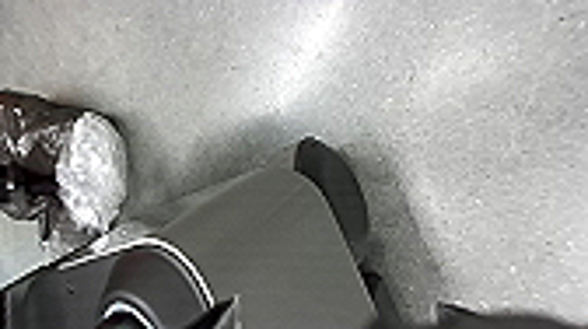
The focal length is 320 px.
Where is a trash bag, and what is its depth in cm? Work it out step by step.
Position in the image: (33, 124)
Endpoints: (64, 106), (64, 243)
Size in the image = 243 − 106 = 137 px
True size ≈ 24.4 cm
Depth = focal length × true size ÷ size in the image = 320 × 24.4 ÷ 137 = 57.0 cm
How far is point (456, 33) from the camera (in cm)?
32.0
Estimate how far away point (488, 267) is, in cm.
33.5
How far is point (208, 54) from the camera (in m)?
0.469
